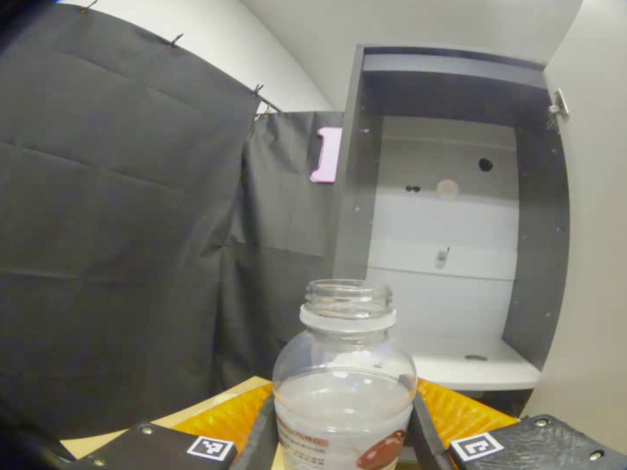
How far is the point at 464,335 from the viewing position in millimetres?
324

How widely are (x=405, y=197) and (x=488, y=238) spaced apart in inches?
5.27

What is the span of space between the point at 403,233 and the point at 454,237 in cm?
7.2

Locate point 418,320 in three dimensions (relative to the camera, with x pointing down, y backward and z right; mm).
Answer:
(135, -348, 142)

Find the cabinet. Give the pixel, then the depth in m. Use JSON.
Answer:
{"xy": [451, 250], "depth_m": 0.341}

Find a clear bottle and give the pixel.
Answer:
[344, 416]

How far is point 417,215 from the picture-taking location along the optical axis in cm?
35.8

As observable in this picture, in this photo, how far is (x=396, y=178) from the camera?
14.56 inches

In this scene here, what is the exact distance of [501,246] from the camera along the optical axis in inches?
12.55

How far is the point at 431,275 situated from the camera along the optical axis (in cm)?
34.8

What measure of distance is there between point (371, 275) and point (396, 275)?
34mm

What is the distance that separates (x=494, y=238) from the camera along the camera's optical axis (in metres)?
0.323

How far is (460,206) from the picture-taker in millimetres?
340

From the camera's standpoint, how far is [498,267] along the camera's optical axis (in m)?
0.318

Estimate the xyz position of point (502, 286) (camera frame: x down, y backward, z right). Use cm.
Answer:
(8.1, -31.4, 25.8)
